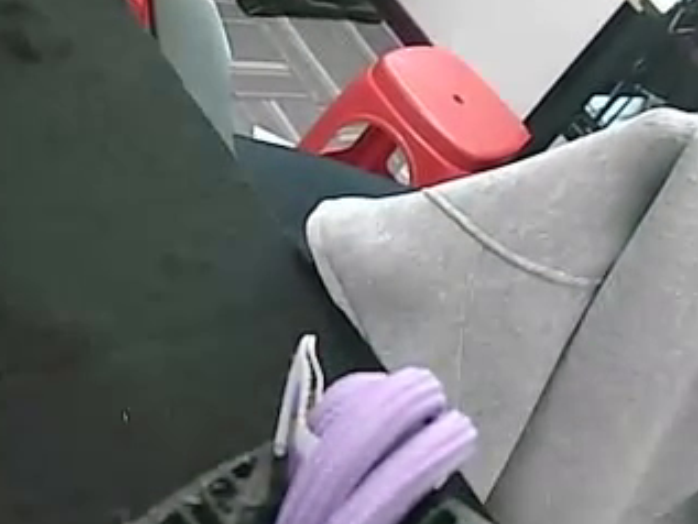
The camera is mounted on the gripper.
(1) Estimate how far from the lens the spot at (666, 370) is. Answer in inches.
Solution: 24.7
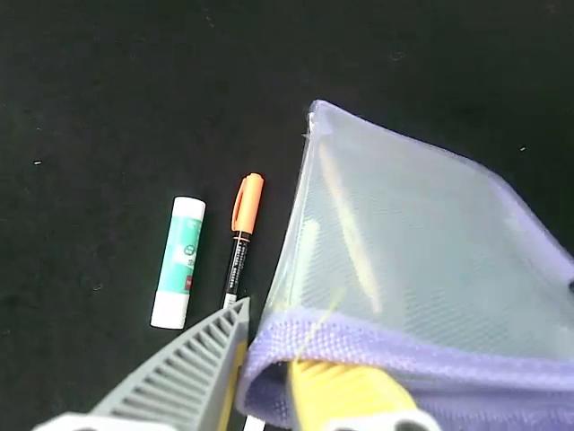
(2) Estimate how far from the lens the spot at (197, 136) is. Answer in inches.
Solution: 11.0
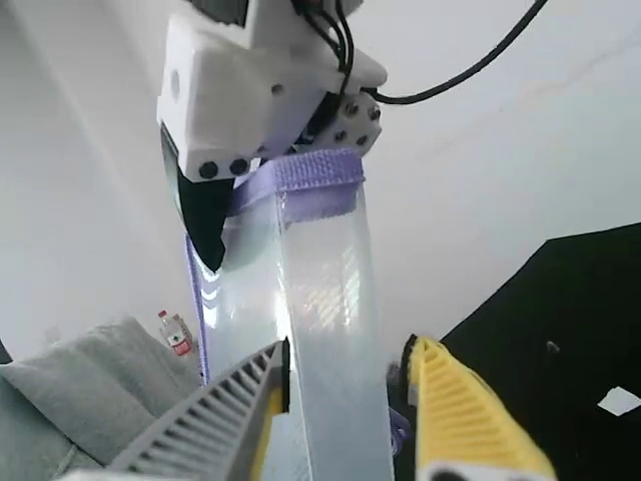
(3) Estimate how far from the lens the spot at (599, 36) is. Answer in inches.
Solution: 21.4
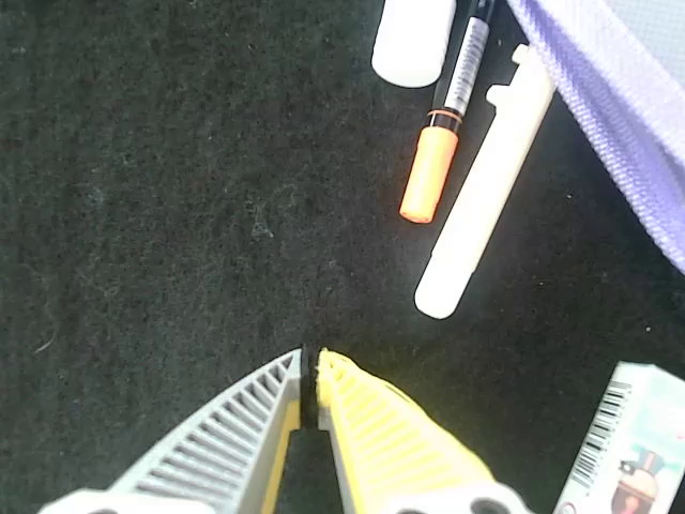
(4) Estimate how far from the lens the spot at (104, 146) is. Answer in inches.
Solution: 5.9
